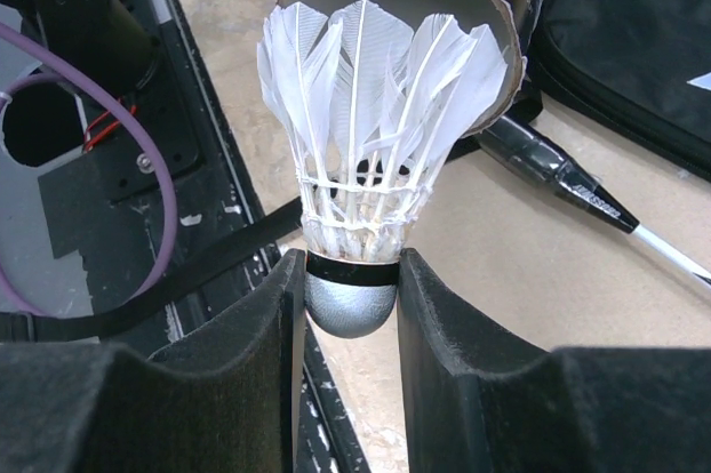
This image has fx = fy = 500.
By how much should the gripper move forward to bring its tips level with the shuttlecock at pixel column 377, row 90 (centimetres)?
1.1 cm
How far across, left or right, is the shuttlecock at pixel column 377, row 90 from the jaws (centimetres)?
0.6 cm to the right
